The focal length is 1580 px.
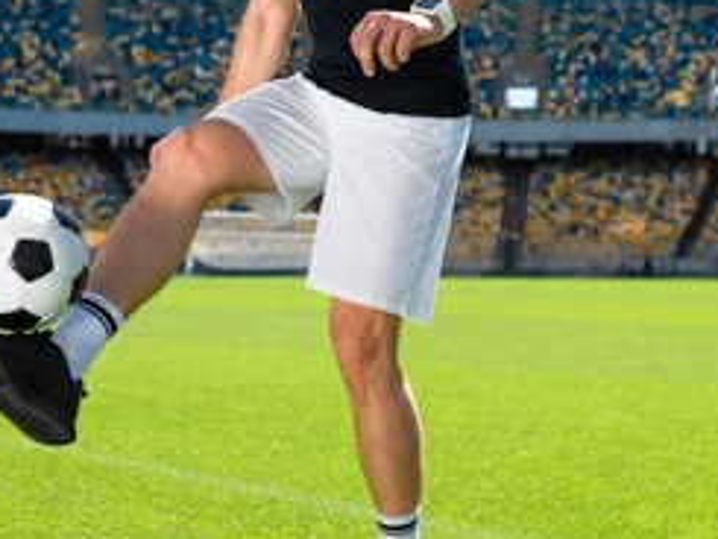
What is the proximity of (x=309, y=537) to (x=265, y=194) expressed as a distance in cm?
142

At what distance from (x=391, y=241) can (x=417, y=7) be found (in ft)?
2.00

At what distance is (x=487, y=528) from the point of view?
200 inches

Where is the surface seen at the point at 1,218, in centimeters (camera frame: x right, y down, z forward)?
(-88, -13, 392)

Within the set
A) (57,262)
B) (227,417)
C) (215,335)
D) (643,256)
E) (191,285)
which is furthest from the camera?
(643,256)

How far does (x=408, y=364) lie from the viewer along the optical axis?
41.0ft

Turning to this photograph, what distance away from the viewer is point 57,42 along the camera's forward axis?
55262 millimetres

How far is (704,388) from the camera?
10.4 metres

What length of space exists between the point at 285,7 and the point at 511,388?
6387 millimetres

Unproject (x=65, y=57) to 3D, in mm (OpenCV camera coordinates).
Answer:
(-10116, -7348, 54998)

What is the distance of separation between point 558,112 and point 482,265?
7492 mm

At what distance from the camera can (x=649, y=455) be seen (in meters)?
6.91

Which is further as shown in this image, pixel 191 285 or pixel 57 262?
pixel 191 285

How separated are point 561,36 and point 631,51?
263 centimetres

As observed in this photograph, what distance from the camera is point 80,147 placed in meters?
55.6

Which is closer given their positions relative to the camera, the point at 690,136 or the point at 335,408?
the point at 335,408

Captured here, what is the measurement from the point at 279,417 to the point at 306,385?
2031 millimetres

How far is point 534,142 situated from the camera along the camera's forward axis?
54.9 metres

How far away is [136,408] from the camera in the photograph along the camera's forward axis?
893 centimetres

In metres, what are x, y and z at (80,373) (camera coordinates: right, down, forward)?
(-0.61, 0.23, 3.50)

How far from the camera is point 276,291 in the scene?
31498 millimetres

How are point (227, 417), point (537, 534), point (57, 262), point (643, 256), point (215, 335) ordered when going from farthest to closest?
point (643, 256) > point (215, 335) > point (227, 417) > point (537, 534) > point (57, 262)
